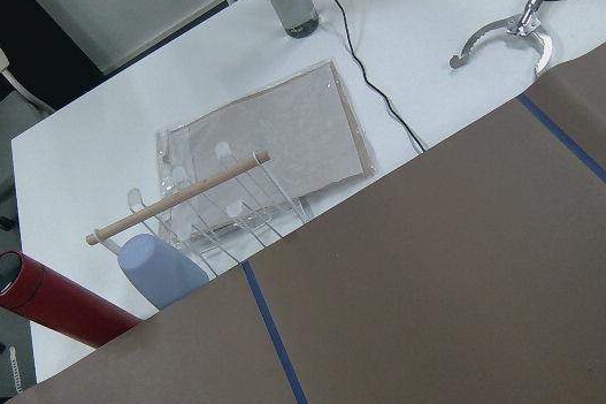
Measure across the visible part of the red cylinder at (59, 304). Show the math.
Physical span ≈ 5.9 cm
Edges: (47, 327), (72, 282)
Apparent span = √((72 - 47)² + (327 - 282)²) = 51 px
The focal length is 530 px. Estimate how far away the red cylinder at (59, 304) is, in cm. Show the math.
Distance = focal length · physical span / apparent span = 530 · 5.9 / 51 = 61.3 cm
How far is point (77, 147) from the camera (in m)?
1.04
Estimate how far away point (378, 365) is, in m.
0.56
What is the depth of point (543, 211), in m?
0.58
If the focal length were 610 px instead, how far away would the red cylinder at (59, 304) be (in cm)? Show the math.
Distance = focal length · physical span / apparent span = 610 · 5.9 / 51 = 70.6 cm
